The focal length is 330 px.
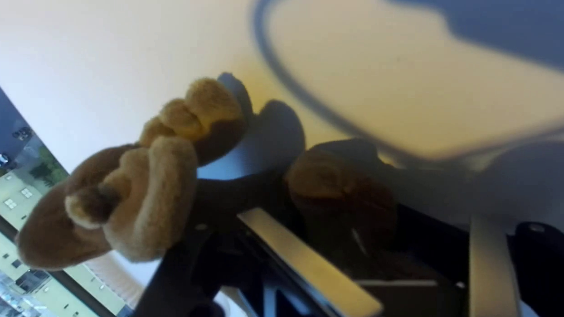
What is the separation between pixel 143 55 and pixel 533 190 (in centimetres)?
18.0

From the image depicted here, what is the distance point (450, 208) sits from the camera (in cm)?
13.9

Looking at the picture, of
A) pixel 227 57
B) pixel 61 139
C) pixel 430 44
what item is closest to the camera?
pixel 430 44

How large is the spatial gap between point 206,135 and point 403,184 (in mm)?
86

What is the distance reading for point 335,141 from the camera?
145 mm

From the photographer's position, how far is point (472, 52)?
0.339ft

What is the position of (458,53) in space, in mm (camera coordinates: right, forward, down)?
(56, 105, -33)

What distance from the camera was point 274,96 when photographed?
0.147m

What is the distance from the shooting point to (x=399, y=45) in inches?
4.38

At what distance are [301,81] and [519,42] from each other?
7.3cm

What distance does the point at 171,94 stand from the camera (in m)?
0.176

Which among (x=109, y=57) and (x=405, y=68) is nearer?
(x=405, y=68)

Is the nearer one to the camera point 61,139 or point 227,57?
point 227,57

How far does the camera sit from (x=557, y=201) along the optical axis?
0.119 metres

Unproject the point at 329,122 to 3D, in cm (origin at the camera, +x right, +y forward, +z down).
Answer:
(2.0, 14.1, -1.6)

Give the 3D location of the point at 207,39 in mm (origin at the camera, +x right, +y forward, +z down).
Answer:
(-32, 145, -52)

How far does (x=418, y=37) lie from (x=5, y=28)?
24.4 centimetres

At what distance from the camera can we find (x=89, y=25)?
0.572 ft

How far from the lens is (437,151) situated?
12.7 centimetres

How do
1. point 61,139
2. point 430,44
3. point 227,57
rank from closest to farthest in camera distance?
point 430,44 < point 227,57 < point 61,139

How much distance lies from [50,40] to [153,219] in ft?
0.519

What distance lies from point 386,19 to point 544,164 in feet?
0.242
